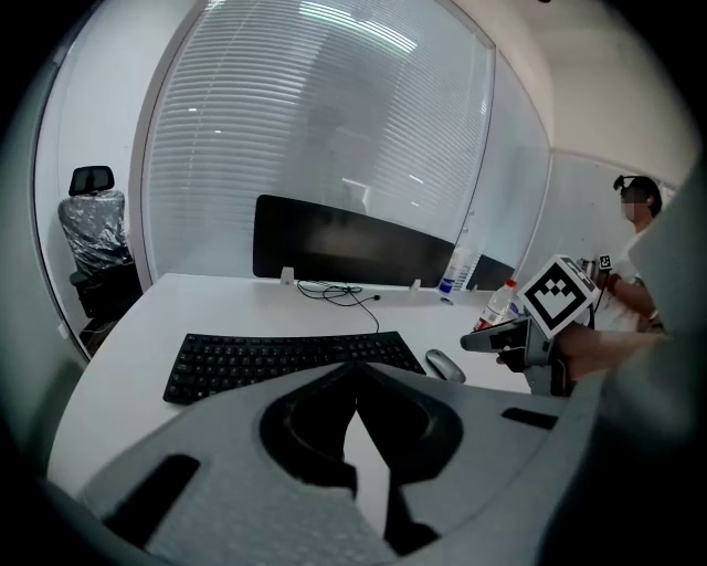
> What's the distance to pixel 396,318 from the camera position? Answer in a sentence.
The distance from the camera to pixel 396,318 is 48.3 centimetres.
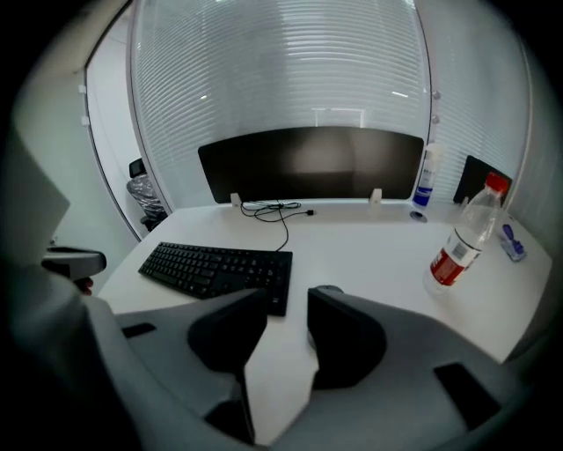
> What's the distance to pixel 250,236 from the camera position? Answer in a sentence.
The distance from the camera to pixel 250,236 is 36.2 centimetres.
